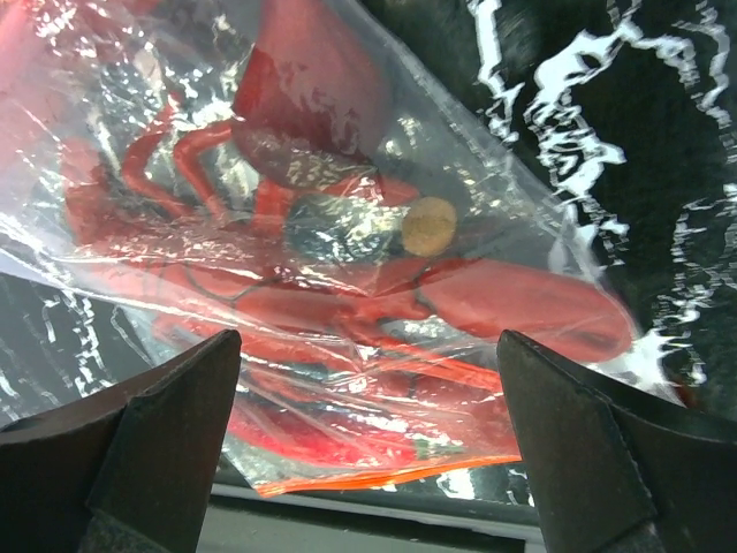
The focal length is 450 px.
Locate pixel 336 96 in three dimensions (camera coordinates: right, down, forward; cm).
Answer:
(-1.4, -7.1, 17.3)

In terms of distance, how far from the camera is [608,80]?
141 millimetres

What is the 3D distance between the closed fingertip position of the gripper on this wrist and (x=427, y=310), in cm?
4.9

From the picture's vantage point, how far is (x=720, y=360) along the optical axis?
169mm

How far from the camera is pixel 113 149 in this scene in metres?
0.225

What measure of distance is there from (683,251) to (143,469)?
175 millimetres

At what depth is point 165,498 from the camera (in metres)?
0.096

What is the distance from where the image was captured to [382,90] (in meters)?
0.168

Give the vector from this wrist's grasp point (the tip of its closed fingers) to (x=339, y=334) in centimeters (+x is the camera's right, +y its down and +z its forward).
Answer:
(-1.4, 0.5, 5.6)

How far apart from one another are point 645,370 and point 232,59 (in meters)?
0.210

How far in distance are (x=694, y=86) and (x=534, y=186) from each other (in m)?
0.054

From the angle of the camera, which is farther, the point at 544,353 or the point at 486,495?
the point at 486,495

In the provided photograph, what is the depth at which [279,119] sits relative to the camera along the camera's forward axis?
18.5 cm

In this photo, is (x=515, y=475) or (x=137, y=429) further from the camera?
(x=515, y=475)

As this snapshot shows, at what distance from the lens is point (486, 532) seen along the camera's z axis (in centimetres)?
27.5

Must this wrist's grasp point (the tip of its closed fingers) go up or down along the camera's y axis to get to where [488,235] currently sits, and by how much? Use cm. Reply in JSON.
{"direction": "up", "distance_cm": 3.7}

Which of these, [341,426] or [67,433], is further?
[341,426]

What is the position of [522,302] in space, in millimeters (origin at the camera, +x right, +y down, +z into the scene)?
(58, 8, 174)

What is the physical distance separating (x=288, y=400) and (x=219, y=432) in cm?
11.9

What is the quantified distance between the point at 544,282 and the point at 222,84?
0.504 ft

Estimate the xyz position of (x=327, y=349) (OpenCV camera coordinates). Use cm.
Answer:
(-2.1, 3.2, 21.1)

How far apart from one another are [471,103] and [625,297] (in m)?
0.093

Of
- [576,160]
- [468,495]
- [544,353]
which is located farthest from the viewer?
[468,495]

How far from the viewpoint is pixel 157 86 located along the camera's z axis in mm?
202

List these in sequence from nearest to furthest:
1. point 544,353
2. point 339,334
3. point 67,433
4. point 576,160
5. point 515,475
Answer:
1. point 67,433
2. point 544,353
3. point 576,160
4. point 339,334
5. point 515,475

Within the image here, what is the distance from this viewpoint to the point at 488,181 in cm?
16.9

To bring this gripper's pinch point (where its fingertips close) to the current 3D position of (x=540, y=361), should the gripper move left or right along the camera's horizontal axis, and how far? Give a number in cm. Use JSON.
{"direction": "right", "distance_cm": 4.4}
